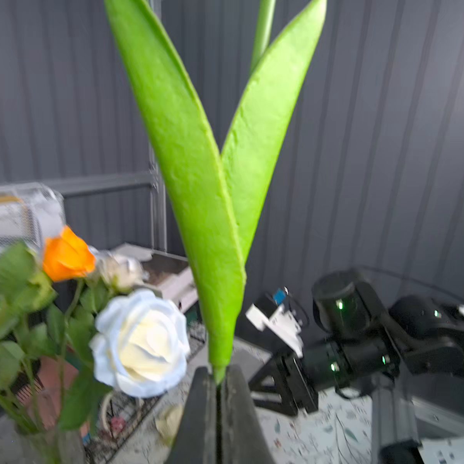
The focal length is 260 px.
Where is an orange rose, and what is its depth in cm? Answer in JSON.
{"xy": [69, 261], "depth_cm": 31.5}
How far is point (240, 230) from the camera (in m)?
0.08
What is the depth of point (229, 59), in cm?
64.6
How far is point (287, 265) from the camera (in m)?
0.71
